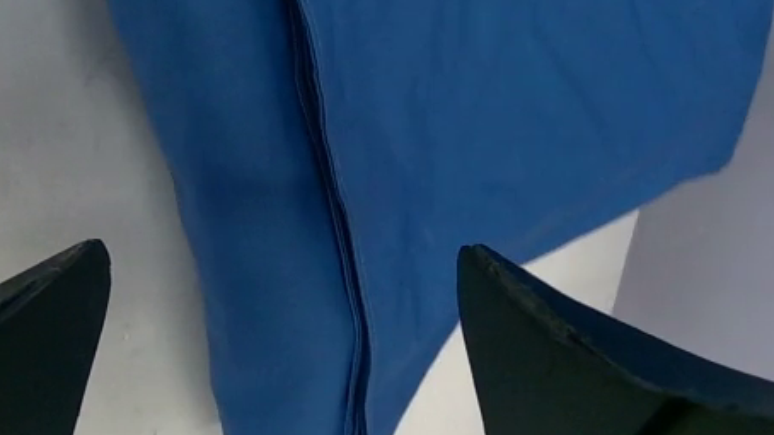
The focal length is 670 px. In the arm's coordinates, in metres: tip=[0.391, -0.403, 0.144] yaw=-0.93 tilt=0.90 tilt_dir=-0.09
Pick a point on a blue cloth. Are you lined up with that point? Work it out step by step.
Blue cloth: pixel (437, 7)
Going straight down, the gripper lands at: (84, 159)
Offset right in the image ≈ 0.103 m
Offset up in the image ≈ 0.051 m
Image right, in the arm's axes = (cos(yaw), sin(yaw)) = (cos(-0.93), sin(-0.93)) = (0.598, -0.802)
Image up, in the arm's axes = (-sin(yaw), cos(yaw)) = (0.802, 0.598)
Move = offset right × image right + offset up × image up = 0.103 × (0.598, -0.802) + 0.051 × (0.802, 0.598) = (0.102, -0.052) m
New position = tip + move = (0.391, -0.403) + (0.102, -0.052) = (0.493, -0.455) m
Length of the move = √(0.102² + (-0.052)²) = 0.114 m
Lined up (within 0.02 m)? 0.114 ≥ 0.02, so no
